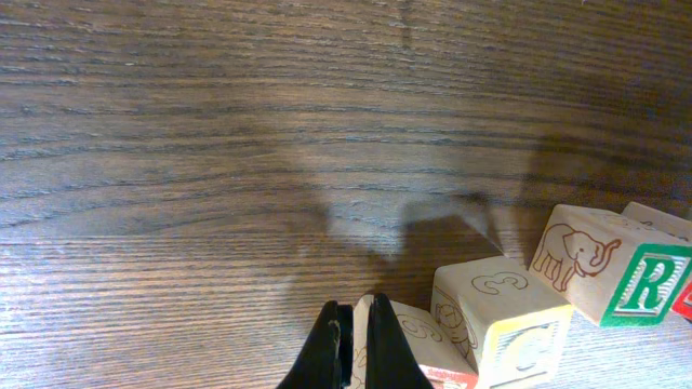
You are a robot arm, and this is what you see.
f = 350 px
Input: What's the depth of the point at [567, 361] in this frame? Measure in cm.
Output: approximately 16.5 cm
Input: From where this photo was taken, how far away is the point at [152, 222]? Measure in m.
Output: approximately 0.092 m
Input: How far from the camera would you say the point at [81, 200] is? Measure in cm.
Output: approximately 8.5 cm
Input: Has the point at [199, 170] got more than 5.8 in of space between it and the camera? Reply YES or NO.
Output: NO
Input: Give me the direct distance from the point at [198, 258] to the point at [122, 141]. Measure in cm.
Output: approximately 3.6 cm
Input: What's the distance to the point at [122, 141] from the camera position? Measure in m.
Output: approximately 0.084 m
